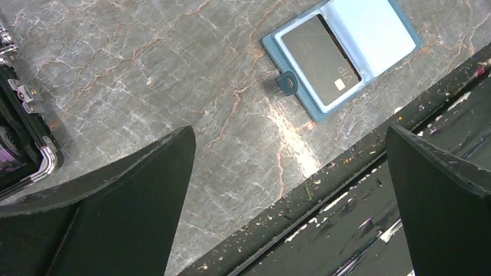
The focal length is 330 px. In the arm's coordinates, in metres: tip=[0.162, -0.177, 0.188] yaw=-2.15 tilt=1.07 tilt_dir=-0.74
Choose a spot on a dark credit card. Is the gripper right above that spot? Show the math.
Dark credit card: pixel (320, 61)
Going straight down, the gripper lands at: (236, 142)
Error right in the image ≈ 0.083 m
Error up in the image ≈ 0.084 m
Image right, in the arm's axes = (cos(yaw), sin(yaw)) = (cos(-2.15), sin(-2.15)) = (-0.547, -0.837)
Image up, in the arm's axes = (-sin(yaw), cos(yaw)) = (0.837, -0.547)
Move = error right · image right + error up · image up = 0.083 · (-0.547, -0.837) + 0.084 · (0.837, -0.547) = (0.025, -0.115) m
New position = tip + move = (0.162, -0.177) + (0.025, -0.115) = (0.187, -0.292) m
Length of the move = √(0.025² + (-0.115)²) = 0.118 m
Lined up (within 0.02 m)? 0.118 ≥ 0.02, so no
